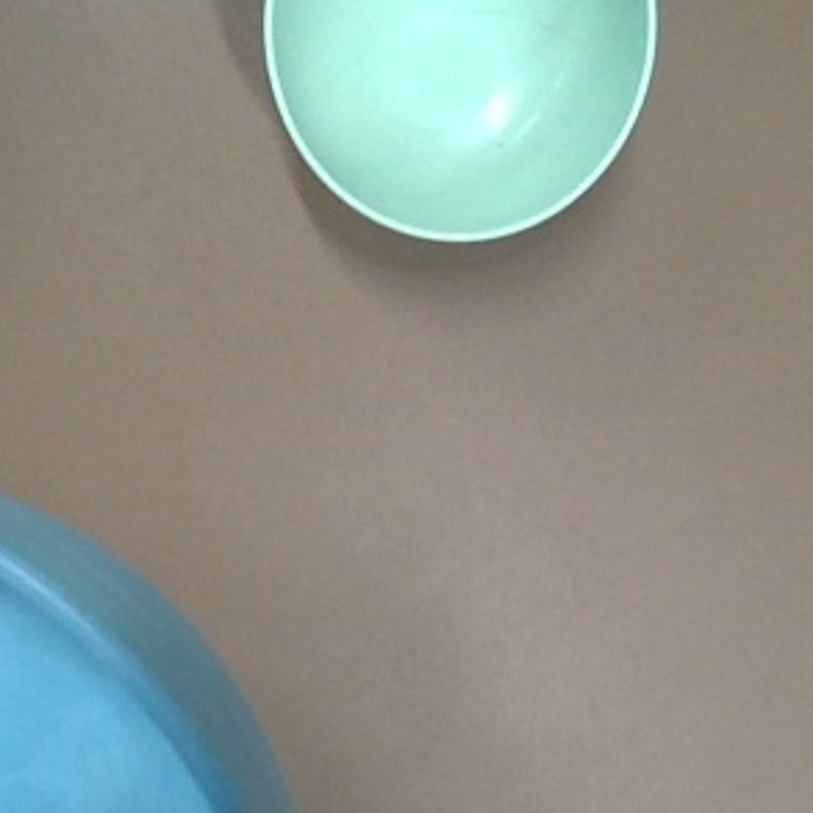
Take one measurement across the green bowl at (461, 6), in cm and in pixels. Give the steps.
Real size: about 13.3 cm
Opposite edges: (267, 51), (653, 51)
Apparent size = 653 - 267 = 386 px
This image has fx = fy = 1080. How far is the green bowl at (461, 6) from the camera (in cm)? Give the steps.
Distance from the camera = focal length * real size / apparent size = 1080 * 13.3 / 386 = 37.2 cm
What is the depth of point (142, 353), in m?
0.435
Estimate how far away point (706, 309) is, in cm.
45.7
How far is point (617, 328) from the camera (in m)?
0.455
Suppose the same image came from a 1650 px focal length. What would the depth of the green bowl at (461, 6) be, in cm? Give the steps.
Distance from the camera = focal length * real size / apparent size = 1650 * 13.3 / 386 = 56.9 cm
